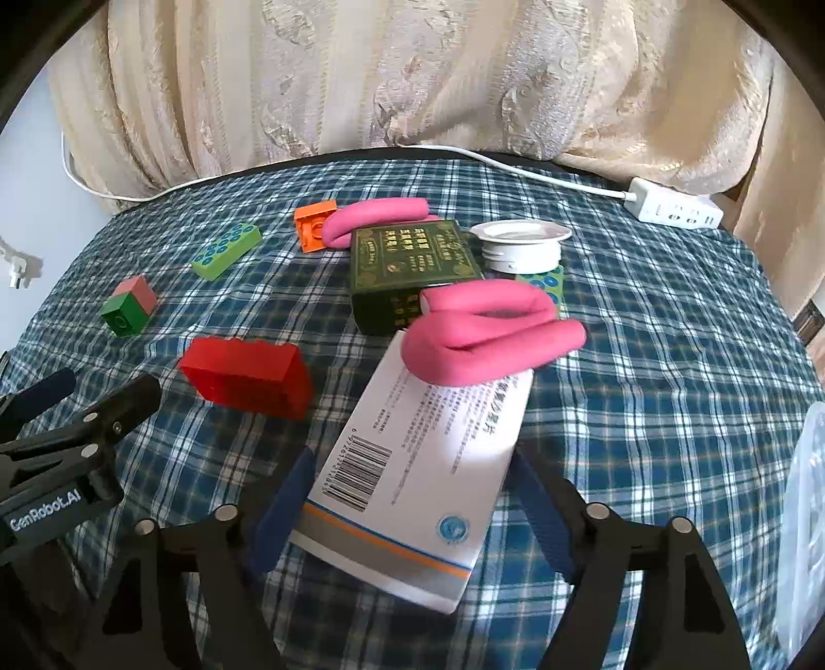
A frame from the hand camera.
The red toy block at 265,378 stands 3.0 centimeters high.
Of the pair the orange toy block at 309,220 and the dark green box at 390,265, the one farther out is the orange toy block.
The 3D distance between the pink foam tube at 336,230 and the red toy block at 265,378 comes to 11.0 centimeters.
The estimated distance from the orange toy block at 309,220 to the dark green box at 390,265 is 9.7 centimeters.
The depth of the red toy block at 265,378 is 11.8 centimeters.
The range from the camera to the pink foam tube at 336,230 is 18.2 centimeters.
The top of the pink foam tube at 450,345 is 4.1 centimeters above the table.
